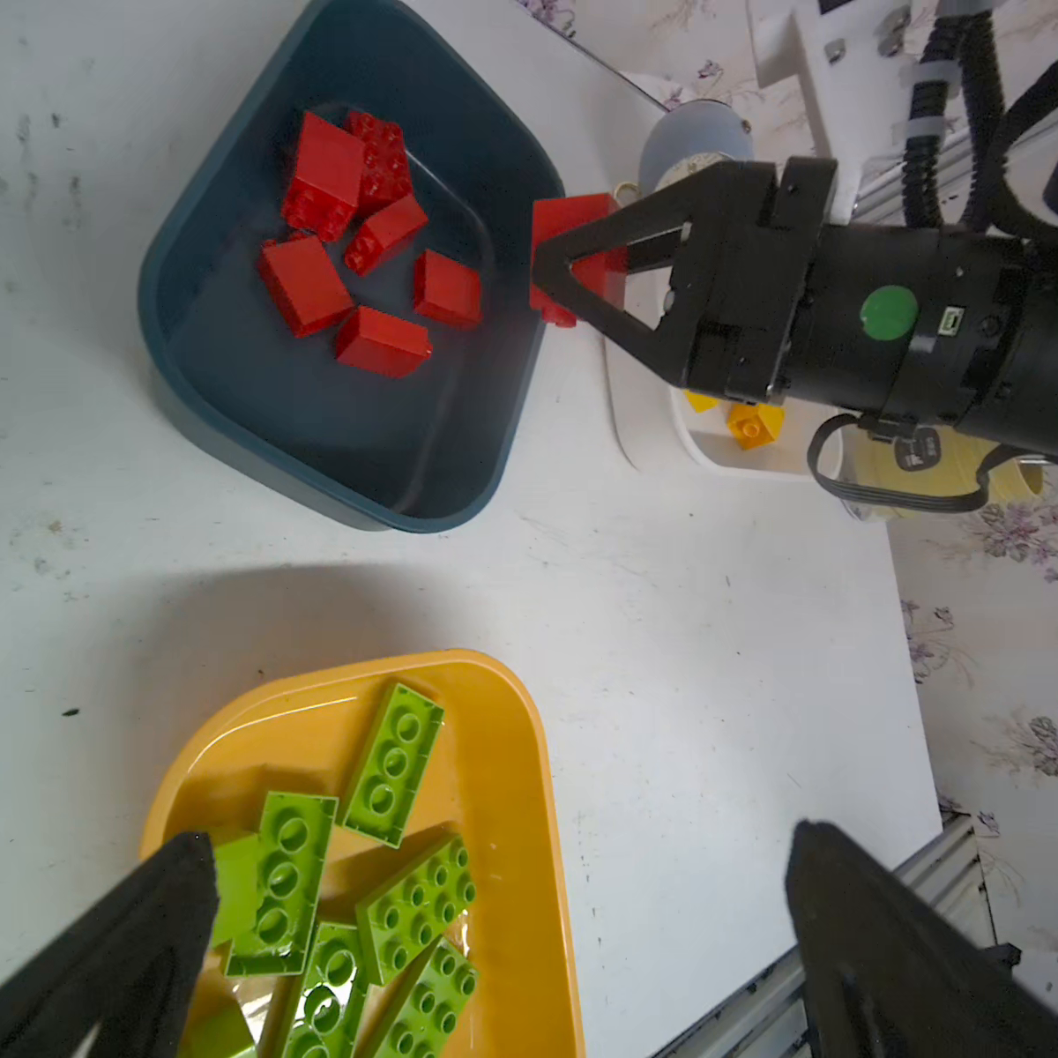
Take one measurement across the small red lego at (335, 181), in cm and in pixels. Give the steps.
True size: about 3.2 cm
Edges: (293, 171), (360, 187)
Size in the image = sqrt((360 - 293)^2 + (187 - 171)^2) = 69 px
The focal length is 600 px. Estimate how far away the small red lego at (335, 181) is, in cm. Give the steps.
Distance = focal length * true size / size in the image = 600 * 3.2 / 69 = 27.8 cm
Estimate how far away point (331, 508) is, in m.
0.267
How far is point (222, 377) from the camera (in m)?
0.281
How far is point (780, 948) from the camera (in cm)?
46.1
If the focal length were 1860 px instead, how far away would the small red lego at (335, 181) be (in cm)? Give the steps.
Distance = focal length * true size / size in the image = 1860 * 3.2 / 69 = 86.3 cm
